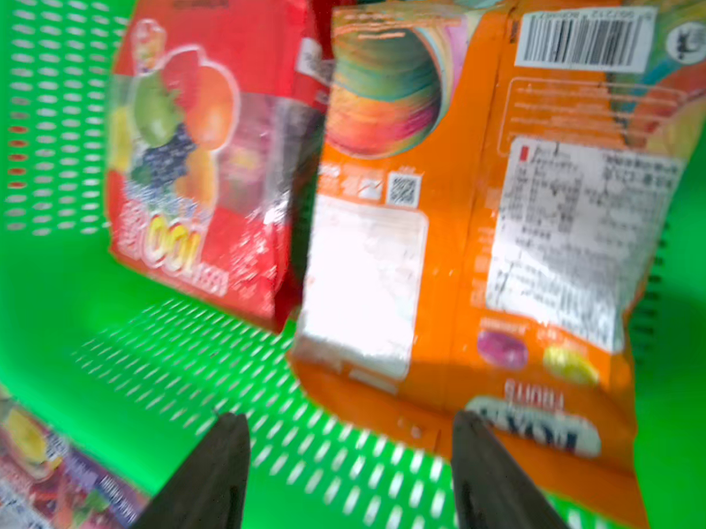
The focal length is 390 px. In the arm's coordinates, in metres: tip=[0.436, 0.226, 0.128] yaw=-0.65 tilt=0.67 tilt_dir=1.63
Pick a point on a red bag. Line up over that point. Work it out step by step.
Red bag: pixel (221, 81)
Where the gripper would land: (424, 357)
Offset right in the picture ~ -0.085 m
Offset up in the picture ~ 0.106 m
Picture right, in the arm's axes = (cos(yaw), sin(yaw)) = (cos(-0.65), sin(-0.65)) = (0.796, -0.605)
Picture up, in the arm's axes = (-sin(yaw), cos(yaw)) = (0.605, 0.796)
Move = offset right * picture right + offset up * picture up = -0.085 * (0.796, -0.605) + 0.106 * (0.605, 0.796) = (-0.004, 0.136) m
Target = tip + move = (0.436, 0.226) + (-0.004, 0.136) = (0.432, 0.362) m
Length of the move = sqrt((-0.004)**2 + 0.136**2) = 0.136 m
Lined up before moving (within 0.02 m)? 0.136 >= 0.02, so no
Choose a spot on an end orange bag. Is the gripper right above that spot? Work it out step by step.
End orange bag: pixel (521, 95)
Where the gripper would land: (424, 357)
Offset right in the picture ~ 0.035 m
Offset up in the picture ~ 0.087 m
Picture right, in the arm's axes = (cos(yaw), sin(yaw)) = (cos(-0.65), sin(-0.65)) = (0.796, -0.605)
Picture up, in the arm's axes = (-sin(yaw), cos(yaw)) = (0.605, 0.796)
Move = offset right * picture right + offset up * picture up = 0.035 * (0.796, -0.605) + 0.087 * (0.605, 0.796) = (0.080, 0.048) m
Target = tip + move = (0.436, 0.226) + (0.080, 0.048) = (0.516, 0.274) m
Length of the move = sqrt(0.080**2 + 0.048**2) = 0.093 m
Lined up (within 0.02 m)? 0.093 >= 0.02, so no
